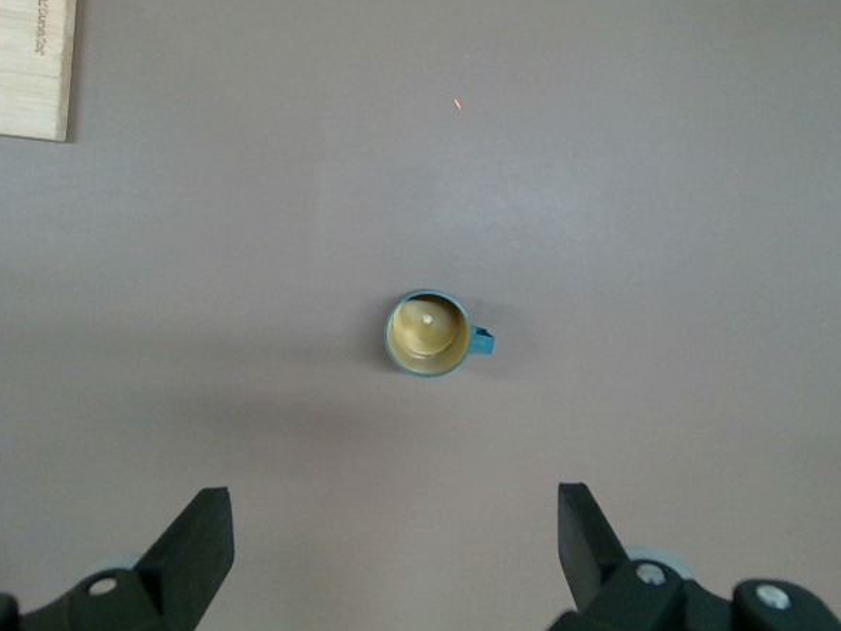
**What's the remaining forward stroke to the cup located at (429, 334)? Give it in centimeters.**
44.6

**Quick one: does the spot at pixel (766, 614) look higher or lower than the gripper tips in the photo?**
lower

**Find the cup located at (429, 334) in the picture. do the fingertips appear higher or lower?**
lower

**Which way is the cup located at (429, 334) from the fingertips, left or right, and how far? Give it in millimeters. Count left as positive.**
-12

